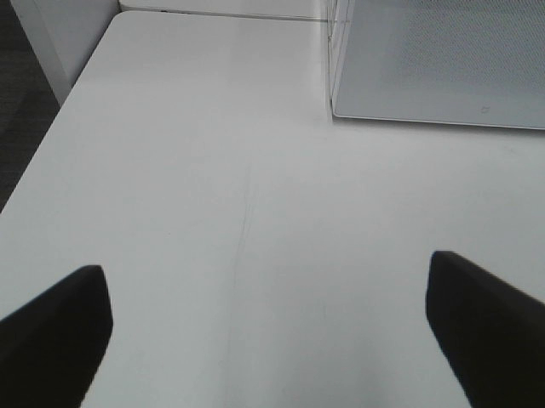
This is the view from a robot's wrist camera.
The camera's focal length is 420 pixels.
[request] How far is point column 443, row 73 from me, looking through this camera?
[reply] approx. 469 millimetres
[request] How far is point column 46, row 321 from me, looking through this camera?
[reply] approx. 89 millimetres
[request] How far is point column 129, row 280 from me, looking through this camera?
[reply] approx. 394 millimetres
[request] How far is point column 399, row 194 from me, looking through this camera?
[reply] approx. 465 millimetres
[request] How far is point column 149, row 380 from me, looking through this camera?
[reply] approx. 338 millimetres
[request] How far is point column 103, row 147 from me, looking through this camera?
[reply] approx. 506 millimetres
